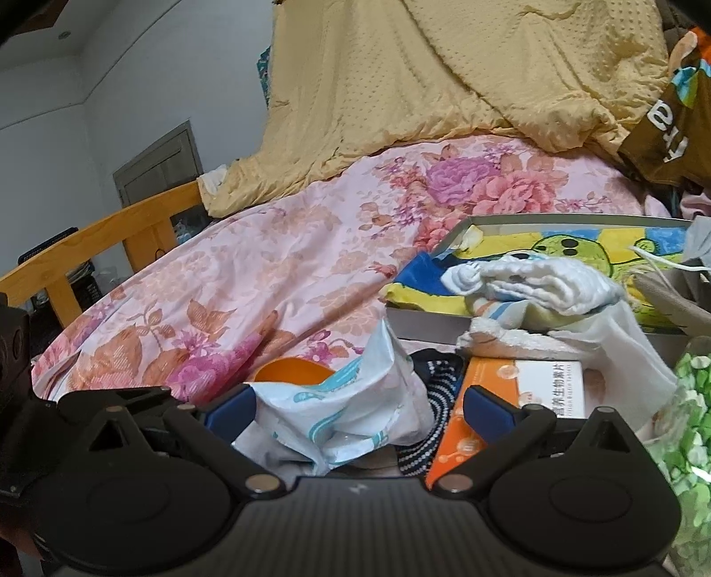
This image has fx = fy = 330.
Let me know the depth of the spot at (109, 194). Give it in inches. No need to be exact. Tell me briefly.
Answer:
Maybe 69 inches.
Let me know the depth of the spot at (429, 108). Give it in inches. No need to be exact. Tell me briefly.
Answer:
Maybe 23 inches.
Let me know the depth of the spot at (539, 419). Give it in inches. No need to be exact. Tell me briefly.
Answer:
Maybe 3 inches.
